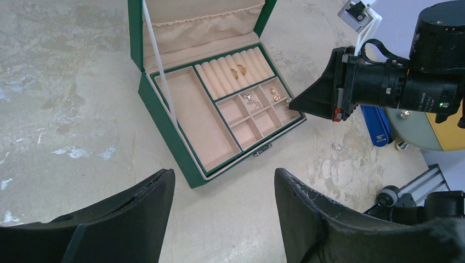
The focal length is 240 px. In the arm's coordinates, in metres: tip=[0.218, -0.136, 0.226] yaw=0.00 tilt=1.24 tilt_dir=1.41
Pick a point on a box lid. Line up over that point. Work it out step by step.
Box lid: pixel (178, 16)
Going straight down, the gripper lands at: (163, 201)
Gap right in the picture ≈ -0.027 m (as if seen from straight overhead; perspective puts the point's pixel right of the landing spot)
Gap up in the picture ≈ 0.214 m
Picture right, in the arm's axes = (cos(yaw), sin(yaw)) = (cos(0.00), sin(0.00)) = (1.000, 0.000)
Picture up, in the arm's axes = (-sin(yaw), cos(yaw)) = (0.000, 1.000)
Move = gap right · picture right + gap up · picture up = -0.027 · (1.000, 0.000) + 0.214 · (0.000, 1.000) = (-0.027, 0.214) m
New position = tip + move = (0.218, -0.136) + (-0.027, 0.214) = (0.191, 0.078) m
Length of the move = √((-0.027)² + 0.214²) = 0.216 m
Lined up before the move (within 0.02 m)? 0.216 ≥ 0.02, so no
